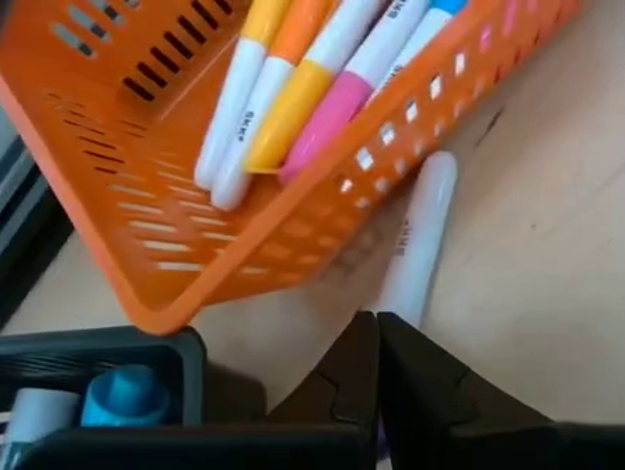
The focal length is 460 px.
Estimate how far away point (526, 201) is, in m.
0.123
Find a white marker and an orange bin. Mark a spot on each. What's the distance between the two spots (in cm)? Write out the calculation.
White marker: pixel (401, 300), depth ≈ 11.9 cm
Orange bin: pixel (105, 70), depth ≈ 14.9 cm
Offset across the image ≈ 11.9 cm
Depth offset = 14.9 - 11.9 = 3.0 cm
Distance = sqrt(offset across the image^2 + depth offset^2) = sqrt(11.9^2 + 3.0^2) = 12.3 cm
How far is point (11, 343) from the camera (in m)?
0.102
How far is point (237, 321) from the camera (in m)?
0.146
